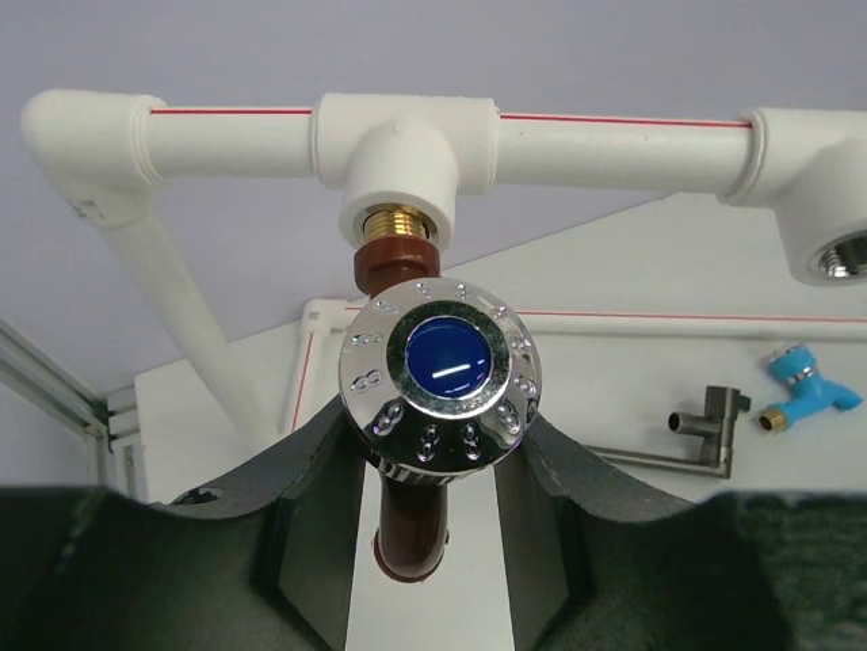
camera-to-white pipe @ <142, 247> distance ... 0.236 m
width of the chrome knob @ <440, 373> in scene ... 0.040 m
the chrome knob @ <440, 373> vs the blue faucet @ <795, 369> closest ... The chrome knob
